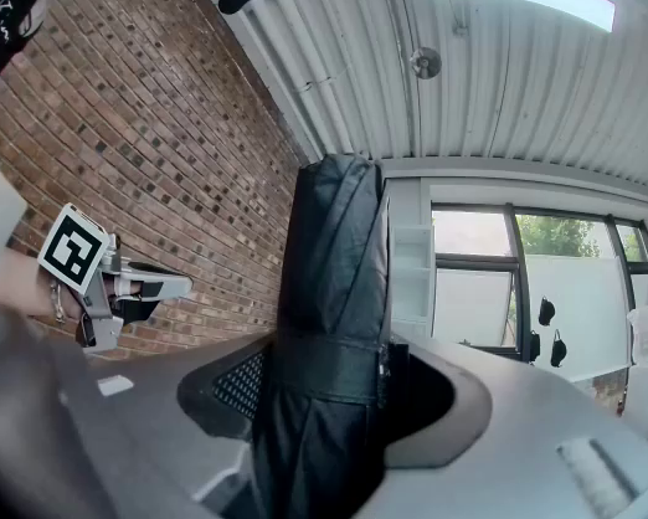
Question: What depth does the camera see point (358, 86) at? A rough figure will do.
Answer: 4 feet

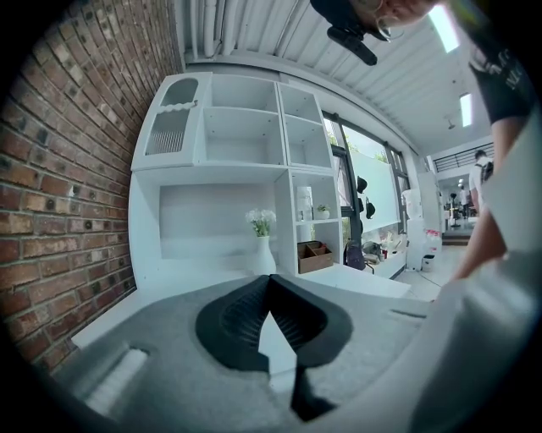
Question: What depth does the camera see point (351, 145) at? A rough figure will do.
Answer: 6 feet

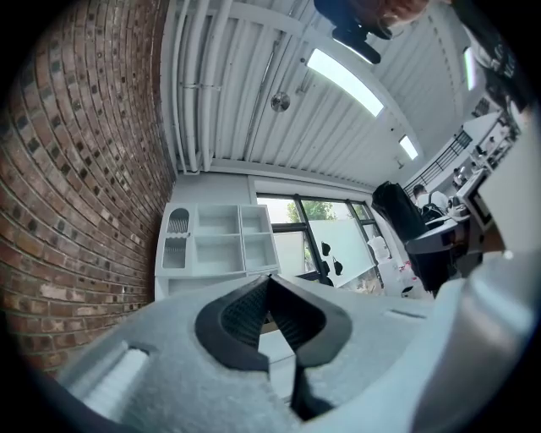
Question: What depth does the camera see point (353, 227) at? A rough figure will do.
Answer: 9 feet

